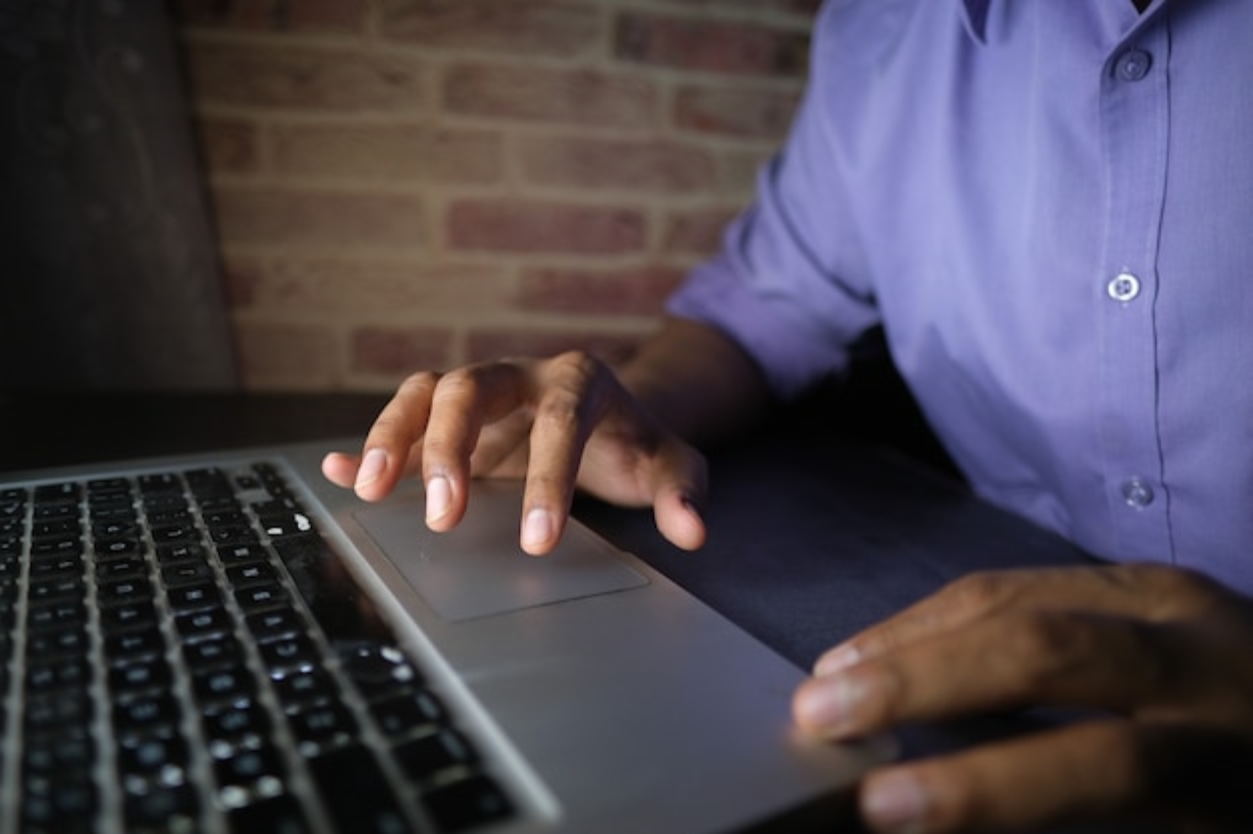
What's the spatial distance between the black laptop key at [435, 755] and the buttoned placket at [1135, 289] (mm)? About 317mm apart.
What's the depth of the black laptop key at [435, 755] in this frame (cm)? Looks like 27.1cm.
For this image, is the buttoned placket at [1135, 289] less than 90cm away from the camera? yes
